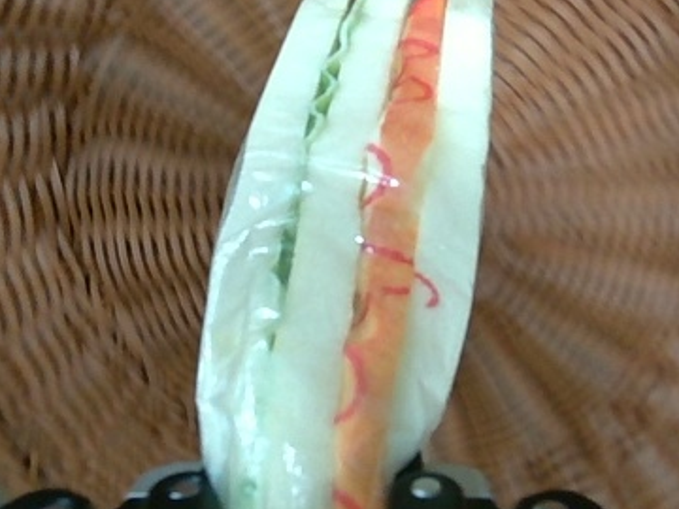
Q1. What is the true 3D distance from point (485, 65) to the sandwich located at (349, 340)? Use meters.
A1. 0.061 m.

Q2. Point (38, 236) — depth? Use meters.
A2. 0.250 m.

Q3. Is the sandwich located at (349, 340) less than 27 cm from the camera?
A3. Yes.

